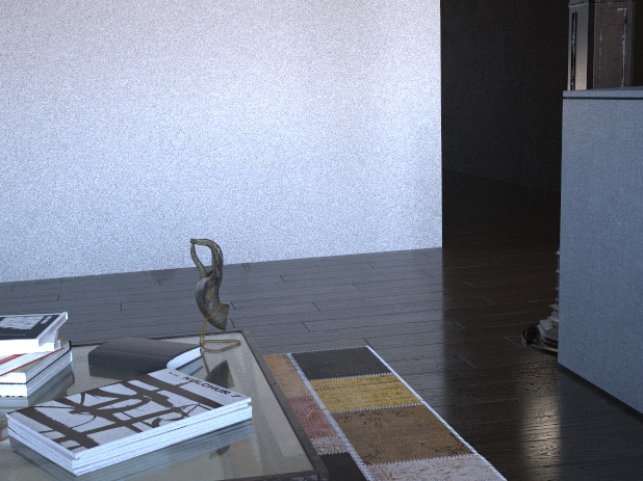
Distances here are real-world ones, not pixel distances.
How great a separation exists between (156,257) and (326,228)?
904 millimetres

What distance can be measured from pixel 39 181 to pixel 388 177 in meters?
1.80

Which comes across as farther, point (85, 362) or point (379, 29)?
point (379, 29)

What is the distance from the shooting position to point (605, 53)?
3.00m

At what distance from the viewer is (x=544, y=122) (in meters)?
7.18

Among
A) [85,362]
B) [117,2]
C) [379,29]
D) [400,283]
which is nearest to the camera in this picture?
[85,362]

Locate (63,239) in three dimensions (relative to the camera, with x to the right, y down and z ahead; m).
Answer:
(-1.31, -0.01, 4.60)

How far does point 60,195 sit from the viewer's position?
4568 millimetres

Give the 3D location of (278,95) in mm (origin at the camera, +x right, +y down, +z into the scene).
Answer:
(-222, -738, 4735)

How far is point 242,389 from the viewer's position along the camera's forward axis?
5.06 feet

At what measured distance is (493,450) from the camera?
2.29 meters

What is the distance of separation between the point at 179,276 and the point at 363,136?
121 centimetres

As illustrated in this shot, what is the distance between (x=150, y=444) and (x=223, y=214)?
352 centimetres

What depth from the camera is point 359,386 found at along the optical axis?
2.76 metres

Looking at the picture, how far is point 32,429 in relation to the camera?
129 centimetres

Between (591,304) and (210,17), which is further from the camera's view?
(210,17)

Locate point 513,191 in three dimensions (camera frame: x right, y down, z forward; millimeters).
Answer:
(1459, -368, 7256)

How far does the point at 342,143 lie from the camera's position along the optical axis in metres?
4.84

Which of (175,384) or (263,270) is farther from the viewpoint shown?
(263,270)

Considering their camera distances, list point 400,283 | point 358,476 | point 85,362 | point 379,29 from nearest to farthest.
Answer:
1. point 85,362
2. point 358,476
3. point 400,283
4. point 379,29

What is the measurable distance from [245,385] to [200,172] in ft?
10.6

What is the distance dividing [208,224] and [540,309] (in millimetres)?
1838

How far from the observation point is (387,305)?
3.79m
